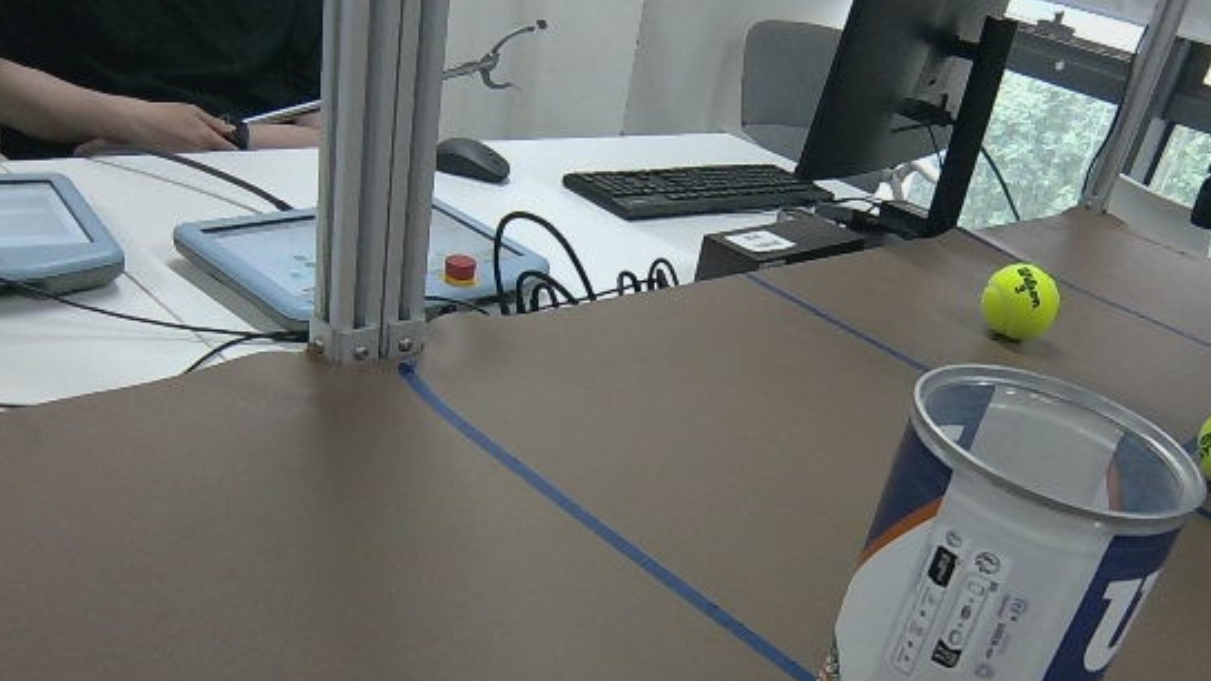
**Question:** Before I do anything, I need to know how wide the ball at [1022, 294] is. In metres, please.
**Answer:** 0.067m

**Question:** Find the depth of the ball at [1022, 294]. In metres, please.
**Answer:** 0.930m

